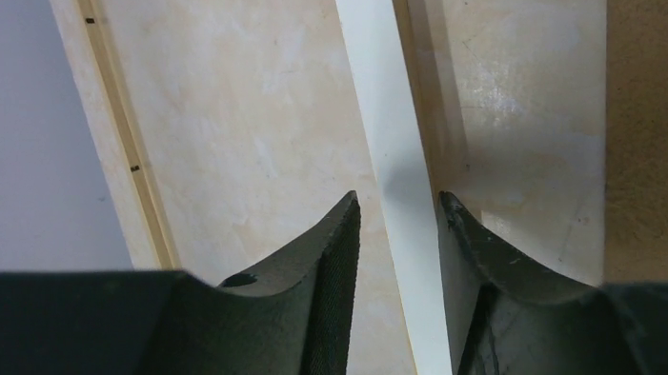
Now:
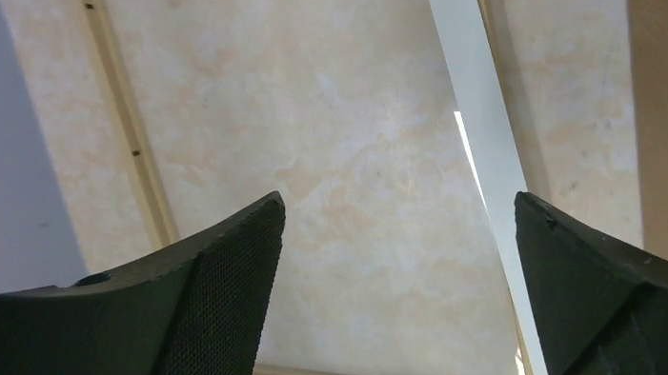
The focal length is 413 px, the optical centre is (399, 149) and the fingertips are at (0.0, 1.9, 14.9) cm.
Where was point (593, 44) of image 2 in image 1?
[551, 202]
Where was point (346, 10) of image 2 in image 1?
[273, 73]
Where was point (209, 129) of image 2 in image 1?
[182, 163]
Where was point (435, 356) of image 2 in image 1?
out of view
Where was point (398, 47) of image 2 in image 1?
[322, 131]
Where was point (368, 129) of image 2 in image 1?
[300, 213]
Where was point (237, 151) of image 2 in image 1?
[204, 192]
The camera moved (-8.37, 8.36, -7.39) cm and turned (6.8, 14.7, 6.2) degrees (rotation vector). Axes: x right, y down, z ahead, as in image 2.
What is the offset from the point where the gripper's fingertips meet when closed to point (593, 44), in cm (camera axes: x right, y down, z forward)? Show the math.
Same point in image 1: (551, 202)
Lens distortion: small
Without the rotation = (551, 202) rotated by (-6.8, -14.7, -6.2) degrees = (448, 238)
Parallax in y = 238 - 44 = 194 px
Pixels from centre = 238 - 149 = 89 px
Depth = (focal length * move down - pixels from centre * move ahead) / parallax = (413 * 8.36 - 89 * (-7.39)) / 194 = (3452.68 - (-657.71)) / 194 = 4110.39 / 194 = 21.2 cm
Right of the camera = (x - centre x) * depth / focal length = (593 - 399) * 21.2 / 413 = 10.0 cm
Down from the camera = (y - centre y) * depth / focal length = (44 - 149) * 21.2 / 413 = -5.4 cm
Offset = (right, down, depth) - fingertips = (10.0, -5.4, 21.2) - (0.0, 1.9, 14.9) = (10.0, -7.3, 6.3) cm
Between the fingers? no
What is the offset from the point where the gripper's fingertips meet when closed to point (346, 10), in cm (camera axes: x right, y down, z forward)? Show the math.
Same point in image 1: (273, 73)
Lens distortion: small
Without the rotation = (273, 73) rotated by (-6.8, -14.7, -6.2) degrees = (141, 138)
Parallax in x = 141 - 346 = -205 px
Pixels from centre = 141 - 399 = -258 px
Depth = (focal length * move right - pixels from centre * move ahead) / parallax = (413 * (-8.37) - (-258) * (-7.39)) / (-205) = (-3456.81 - 1906.62) / (-205) = -5363.43 / (-205) = 26.2 cm
Right of the camera = (x - centre x) * depth / focal length = (346 - 399) * 26.2 / 413 = -3.4 cm
Down from the camera = (y - centre y) * depth / focal length = (10 - 149) * 26.2 / 413 = -8.8 cm
Offset = (right, down, depth) - fingertips = (-3.4, -8.8, 26.2) - (0.0, 1.9, 14.9) = (-3.4, -10.7, 11.3) cm
Between the fingers? no
